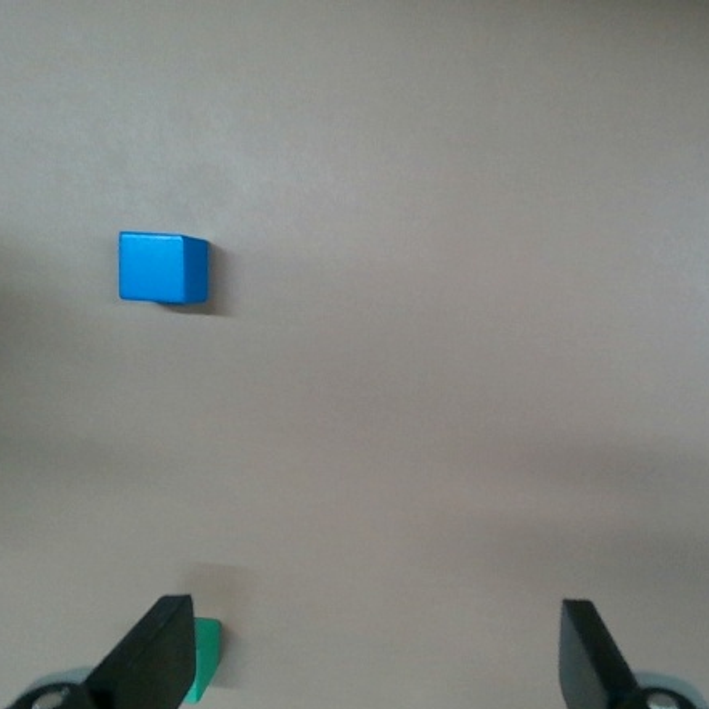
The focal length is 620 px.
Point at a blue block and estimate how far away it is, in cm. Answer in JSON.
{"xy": [161, 266], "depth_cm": 46.1}
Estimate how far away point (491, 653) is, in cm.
56.0
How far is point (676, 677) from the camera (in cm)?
56.2
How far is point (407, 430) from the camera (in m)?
0.527
